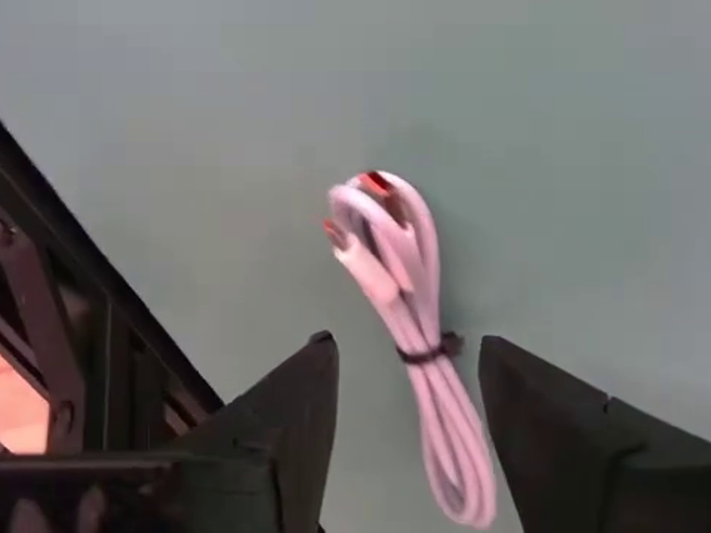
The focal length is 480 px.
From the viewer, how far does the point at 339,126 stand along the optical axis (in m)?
0.12

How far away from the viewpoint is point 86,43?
0.11 metres

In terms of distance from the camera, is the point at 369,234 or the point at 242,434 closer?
the point at 242,434

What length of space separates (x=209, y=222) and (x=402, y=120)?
2.35 inches

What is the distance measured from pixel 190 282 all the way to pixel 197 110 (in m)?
0.05

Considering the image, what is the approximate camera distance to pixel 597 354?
147mm

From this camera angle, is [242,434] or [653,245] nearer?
[242,434]

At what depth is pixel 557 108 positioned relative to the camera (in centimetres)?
11.2

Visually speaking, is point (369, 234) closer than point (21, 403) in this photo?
Yes

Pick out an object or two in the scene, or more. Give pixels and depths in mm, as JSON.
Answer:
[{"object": "black frame rail", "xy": [24, 298], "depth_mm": 136}]

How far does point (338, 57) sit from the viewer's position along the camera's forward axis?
4.40 inches

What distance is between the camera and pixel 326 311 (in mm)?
146

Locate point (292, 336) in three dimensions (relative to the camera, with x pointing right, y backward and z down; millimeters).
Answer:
(-20, -152, 22)

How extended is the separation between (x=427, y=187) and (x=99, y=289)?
0.10 meters

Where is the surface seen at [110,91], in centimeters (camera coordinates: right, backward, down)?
(-6.0, -11.9, -4.3)

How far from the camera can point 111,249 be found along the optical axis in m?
0.14

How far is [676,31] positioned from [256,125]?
0.10 meters

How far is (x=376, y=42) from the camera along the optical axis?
0.11 m
